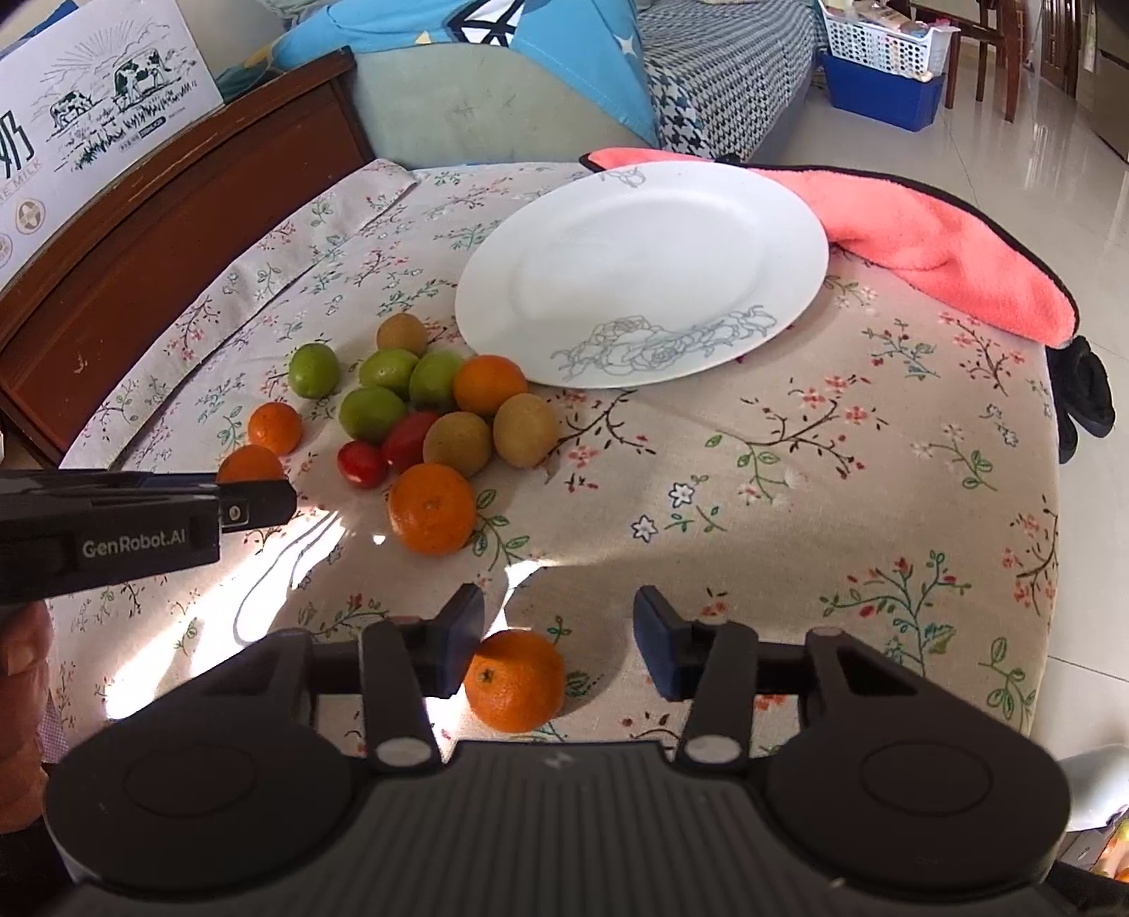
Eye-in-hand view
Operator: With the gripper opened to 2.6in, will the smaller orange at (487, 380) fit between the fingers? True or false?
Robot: True
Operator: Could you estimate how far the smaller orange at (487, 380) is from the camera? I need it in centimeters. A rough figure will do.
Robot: About 21cm
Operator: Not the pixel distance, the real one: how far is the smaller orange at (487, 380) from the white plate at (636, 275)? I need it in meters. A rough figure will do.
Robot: About 0.11m
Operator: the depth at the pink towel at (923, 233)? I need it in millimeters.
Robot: About 213mm
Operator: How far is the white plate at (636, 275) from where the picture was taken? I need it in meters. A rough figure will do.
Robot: About 0.27m
